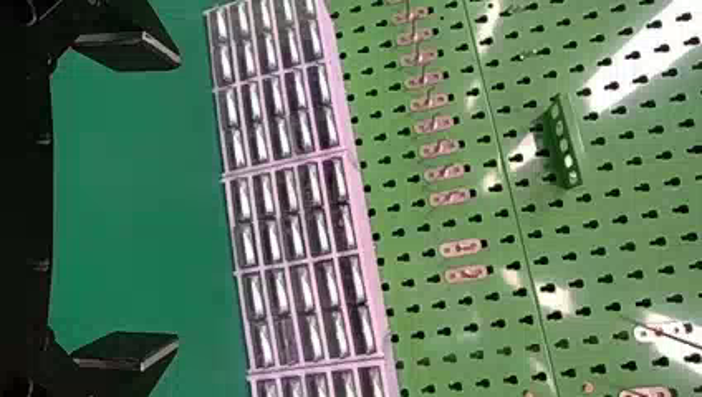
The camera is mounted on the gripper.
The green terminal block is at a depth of 64.0 centimeters.
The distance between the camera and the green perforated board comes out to 66.8 centimeters.
